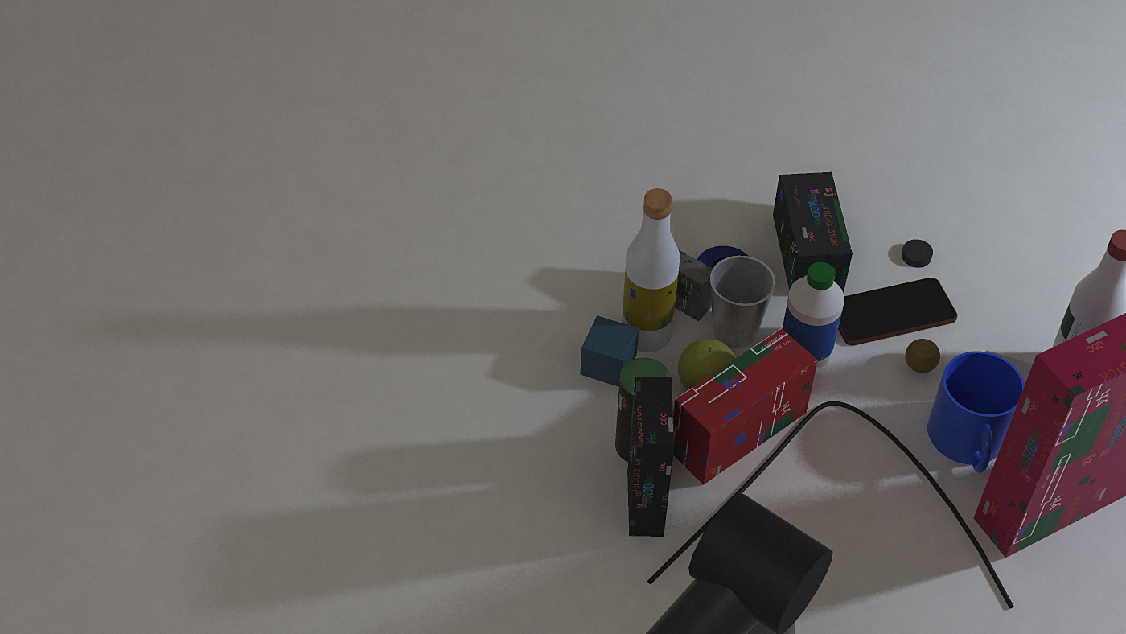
(1) Give the depth of the cap at 917,253 relative to the camera.
A) 3.54 metres B) 2.04 metres
Solution: B
(2) What's the as-the-crow-flies distance from pixel 926,80 to the bottle at 815,311?
A) 1.18 metres B) 0.54 metres C) 0.25 metres
Solution: B
(3) What distance is there between the mug at 978,393 and the ball at 922,356?
A) 0.05 metres B) 0.07 metres
Solution: B
(4) Range to the bottle at 815,311?
A) 8.22 metres B) 1.87 metres C) 3.92 metres
Solution: B
